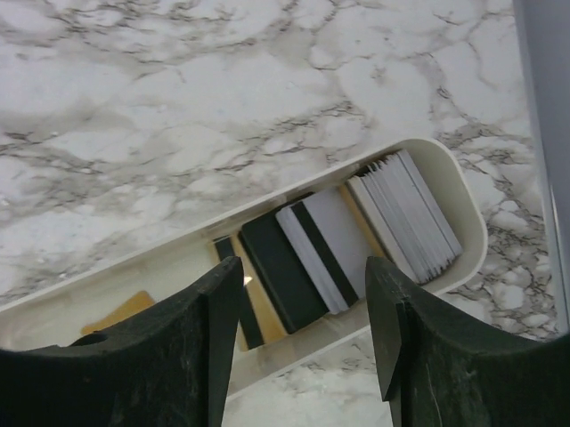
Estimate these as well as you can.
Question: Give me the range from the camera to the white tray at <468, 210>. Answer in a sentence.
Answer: The z-distance from the camera to the white tray at <468, 210> is 0.249 meters.

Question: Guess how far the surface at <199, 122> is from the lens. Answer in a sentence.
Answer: The range from the camera to the surface at <199, 122> is 0.312 meters.

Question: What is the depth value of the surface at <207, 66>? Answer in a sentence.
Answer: In this image, the depth of the surface at <207, 66> is roughly 0.317 meters.

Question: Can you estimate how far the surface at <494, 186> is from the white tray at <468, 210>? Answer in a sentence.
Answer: The vector from the white tray at <468, 210> to the surface at <494, 186> has a length of 0.106 meters.

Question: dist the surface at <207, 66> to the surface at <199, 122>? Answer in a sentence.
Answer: The actual distance between the surface at <207, 66> and the surface at <199, 122> is close to 0.047 meters.

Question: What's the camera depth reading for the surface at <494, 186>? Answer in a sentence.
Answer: The distance between the lens and the surface at <494, 186> is 0.330 meters.

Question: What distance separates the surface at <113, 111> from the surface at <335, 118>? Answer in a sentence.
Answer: Measured point to point, the surface at <113, 111> and the surface at <335, 118> are 0.173 meters apart.

